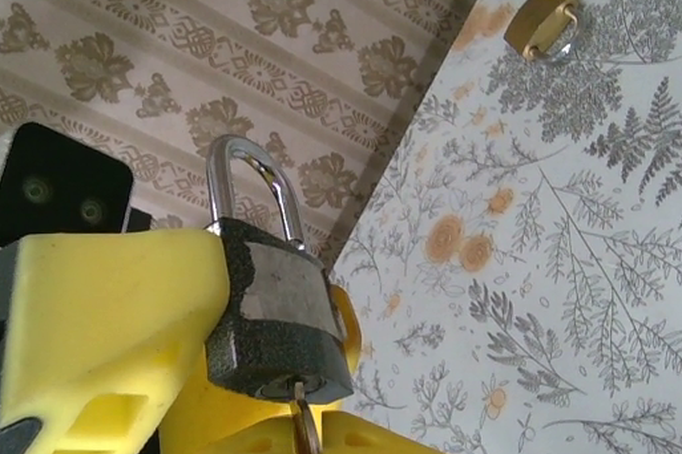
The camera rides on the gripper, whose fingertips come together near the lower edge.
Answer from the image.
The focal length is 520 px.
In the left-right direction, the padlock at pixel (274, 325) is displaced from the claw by 0.2 in left.
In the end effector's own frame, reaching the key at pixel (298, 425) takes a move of 0.0 in left, 0.4 in up and 0.2 in back.
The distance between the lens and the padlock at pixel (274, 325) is 3.3 in.
